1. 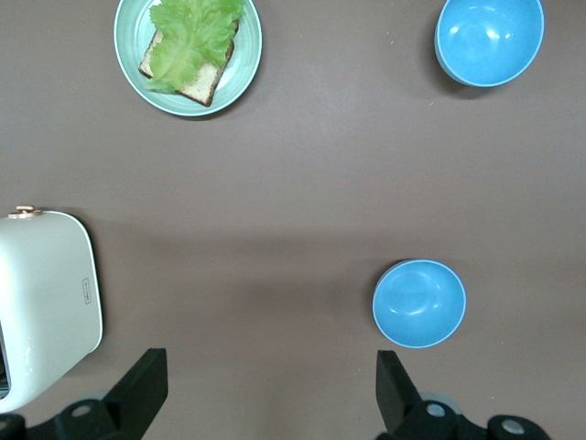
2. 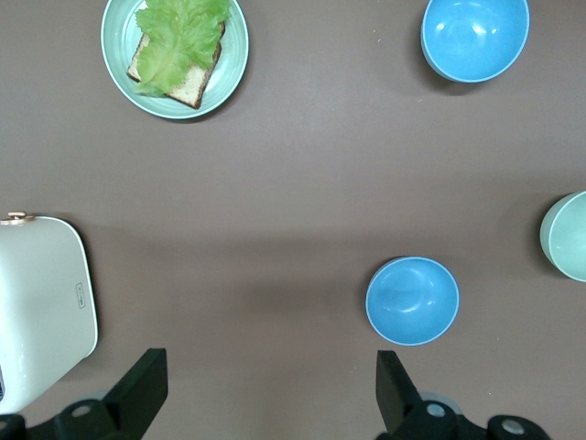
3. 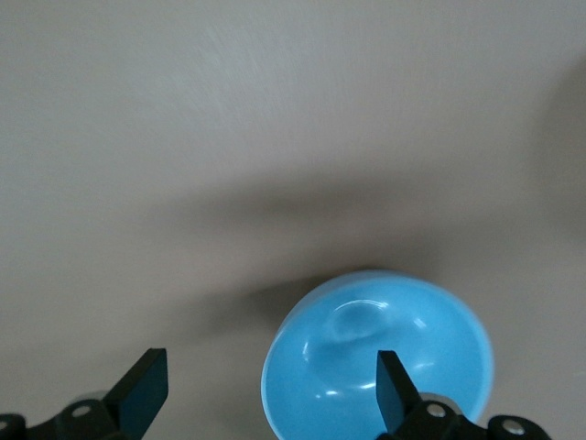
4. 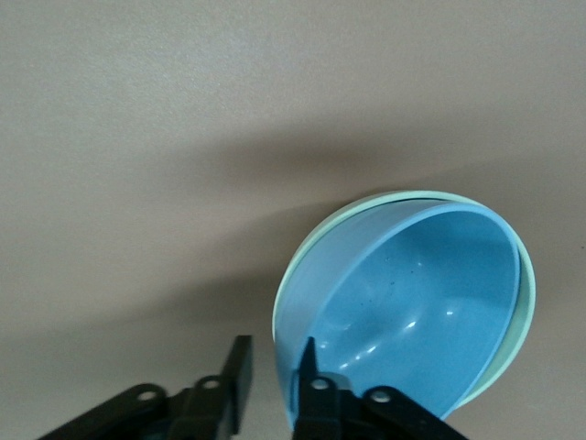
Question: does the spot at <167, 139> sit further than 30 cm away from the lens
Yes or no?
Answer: No.

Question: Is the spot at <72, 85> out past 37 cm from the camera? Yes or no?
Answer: No.

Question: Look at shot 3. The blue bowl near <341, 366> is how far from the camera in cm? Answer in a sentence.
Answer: That's 25.7 cm.

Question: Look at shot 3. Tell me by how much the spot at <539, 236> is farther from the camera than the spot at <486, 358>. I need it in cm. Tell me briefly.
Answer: Around 3.6 cm, I think.

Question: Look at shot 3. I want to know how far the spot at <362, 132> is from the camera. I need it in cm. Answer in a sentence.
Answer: The camera is 22.2 cm from the spot at <362, 132>.

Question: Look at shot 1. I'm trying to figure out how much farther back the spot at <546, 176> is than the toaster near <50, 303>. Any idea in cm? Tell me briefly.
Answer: Looks like 8.4 cm.

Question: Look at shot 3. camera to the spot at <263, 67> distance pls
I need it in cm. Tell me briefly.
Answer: Maybe 21.0 cm.

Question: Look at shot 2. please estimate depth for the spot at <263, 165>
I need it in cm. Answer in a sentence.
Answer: That's 52.5 cm.

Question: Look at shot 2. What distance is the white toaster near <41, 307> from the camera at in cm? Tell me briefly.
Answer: Looks like 43.8 cm.

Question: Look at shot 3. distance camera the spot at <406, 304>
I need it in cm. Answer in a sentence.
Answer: The camera is 23.8 cm from the spot at <406, 304>.

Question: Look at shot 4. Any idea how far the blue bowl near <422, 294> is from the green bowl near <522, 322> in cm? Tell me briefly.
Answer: Around 5.2 cm.

